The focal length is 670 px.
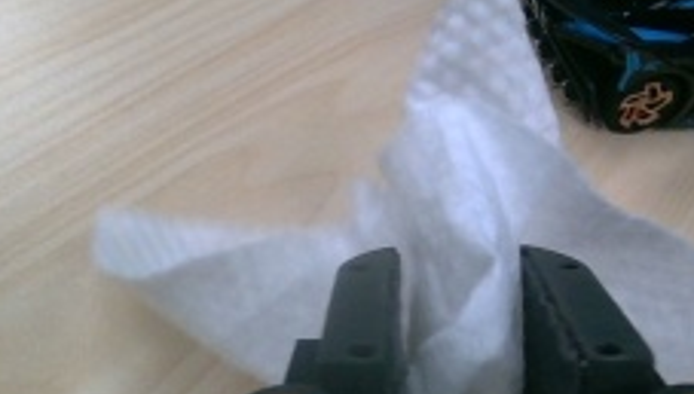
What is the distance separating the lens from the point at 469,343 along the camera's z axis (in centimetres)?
9.0

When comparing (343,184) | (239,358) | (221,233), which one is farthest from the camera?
(343,184)

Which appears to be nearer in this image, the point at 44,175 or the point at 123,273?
the point at 123,273

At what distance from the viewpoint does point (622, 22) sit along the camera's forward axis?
19.1cm

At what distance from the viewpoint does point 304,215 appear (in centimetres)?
16.4

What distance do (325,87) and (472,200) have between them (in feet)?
0.33

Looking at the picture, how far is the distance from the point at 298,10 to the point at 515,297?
0.492 ft

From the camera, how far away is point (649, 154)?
196 mm

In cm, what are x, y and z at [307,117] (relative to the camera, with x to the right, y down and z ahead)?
(-1.0, -2.1, 18.7)

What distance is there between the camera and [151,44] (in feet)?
0.65

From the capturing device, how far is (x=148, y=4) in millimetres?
211

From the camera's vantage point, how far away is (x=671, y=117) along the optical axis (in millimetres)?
199

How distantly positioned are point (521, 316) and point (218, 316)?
58 mm

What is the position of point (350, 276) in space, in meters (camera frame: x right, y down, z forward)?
(0.001, 0.012, 0.096)

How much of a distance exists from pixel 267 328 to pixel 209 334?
0.01 m

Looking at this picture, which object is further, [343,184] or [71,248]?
[343,184]

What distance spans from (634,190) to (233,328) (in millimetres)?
123

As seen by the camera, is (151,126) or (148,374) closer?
(148,374)

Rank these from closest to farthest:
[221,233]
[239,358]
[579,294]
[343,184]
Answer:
1. [579,294]
2. [239,358]
3. [221,233]
4. [343,184]

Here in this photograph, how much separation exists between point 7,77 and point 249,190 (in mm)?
72

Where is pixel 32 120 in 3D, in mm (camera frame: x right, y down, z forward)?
(-78, -18, 173)

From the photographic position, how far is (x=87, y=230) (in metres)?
0.15

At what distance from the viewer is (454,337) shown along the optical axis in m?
0.09
